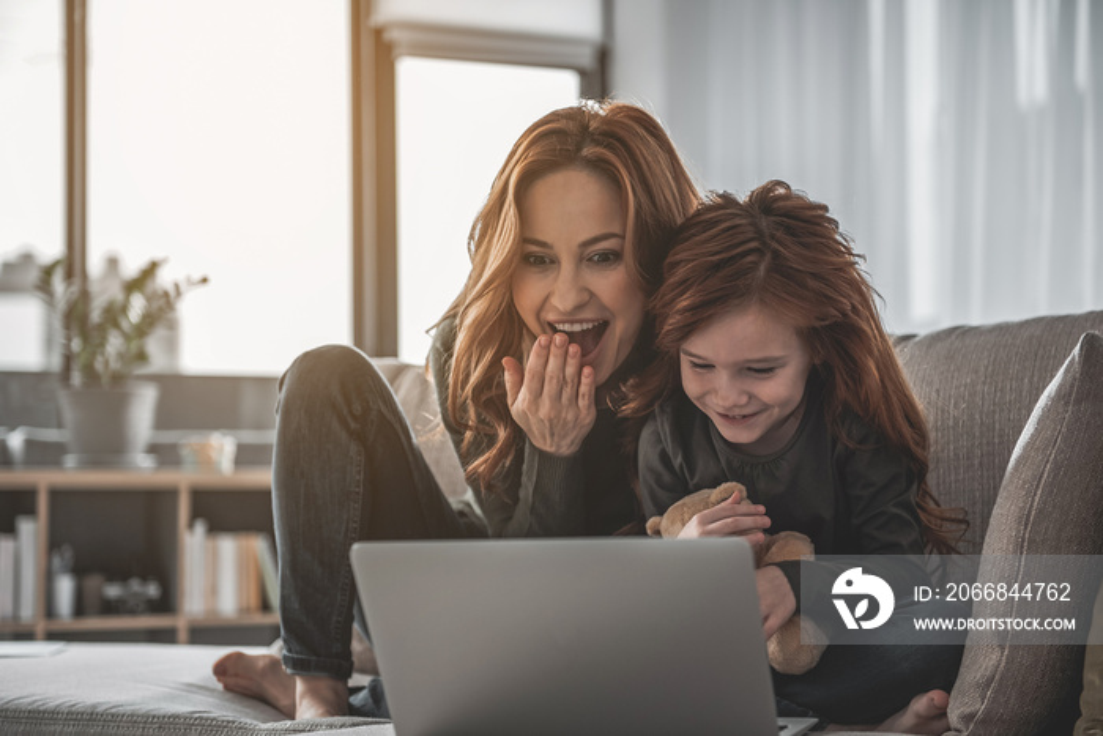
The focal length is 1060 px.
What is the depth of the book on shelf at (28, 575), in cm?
269.9
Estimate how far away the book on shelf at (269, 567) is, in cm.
289.8
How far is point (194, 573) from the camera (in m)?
2.838
